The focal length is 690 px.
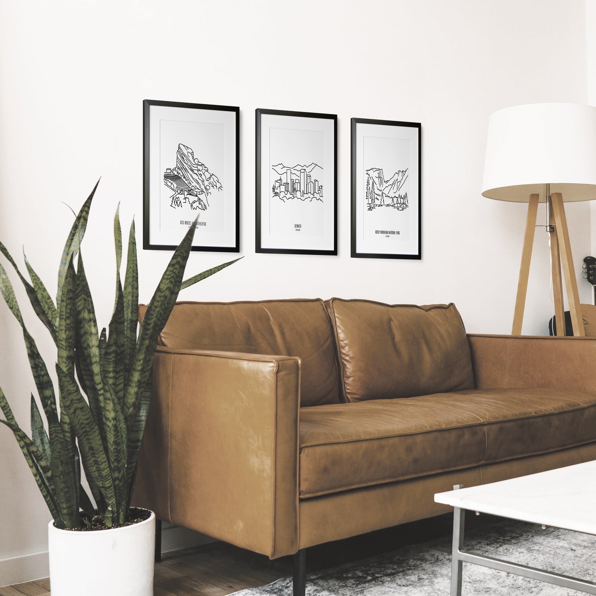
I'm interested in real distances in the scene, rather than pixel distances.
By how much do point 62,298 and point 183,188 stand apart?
1146mm

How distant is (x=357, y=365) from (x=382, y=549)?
662 millimetres

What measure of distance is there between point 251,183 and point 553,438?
153 cm

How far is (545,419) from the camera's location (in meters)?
2.40

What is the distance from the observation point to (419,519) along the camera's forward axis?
2.07 metres

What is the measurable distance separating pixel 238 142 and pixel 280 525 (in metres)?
1.65

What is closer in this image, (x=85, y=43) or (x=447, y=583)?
(x=447, y=583)

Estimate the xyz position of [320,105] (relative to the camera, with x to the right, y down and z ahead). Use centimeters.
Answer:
(10, -85, 307)

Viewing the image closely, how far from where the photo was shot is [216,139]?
2781 mm

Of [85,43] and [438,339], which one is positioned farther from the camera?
[438,339]

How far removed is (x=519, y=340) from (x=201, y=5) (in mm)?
1904

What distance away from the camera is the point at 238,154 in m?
2.83

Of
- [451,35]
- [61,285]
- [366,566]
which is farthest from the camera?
[451,35]

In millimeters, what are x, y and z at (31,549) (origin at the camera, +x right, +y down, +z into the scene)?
(-883, 832, 2295)

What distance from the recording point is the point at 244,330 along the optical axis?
2414mm

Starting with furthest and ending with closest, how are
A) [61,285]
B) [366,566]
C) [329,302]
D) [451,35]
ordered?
[451,35]
[329,302]
[366,566]
[61,285]

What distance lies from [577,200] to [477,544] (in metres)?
1.88

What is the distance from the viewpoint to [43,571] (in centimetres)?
230

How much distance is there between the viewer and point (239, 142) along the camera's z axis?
284 centimetres

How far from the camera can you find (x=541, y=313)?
3.85 m

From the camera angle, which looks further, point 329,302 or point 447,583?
point 329,302

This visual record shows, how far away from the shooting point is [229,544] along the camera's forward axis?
2.56 meters

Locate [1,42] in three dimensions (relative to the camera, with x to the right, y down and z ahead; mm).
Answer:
(-981, -846, 2295)
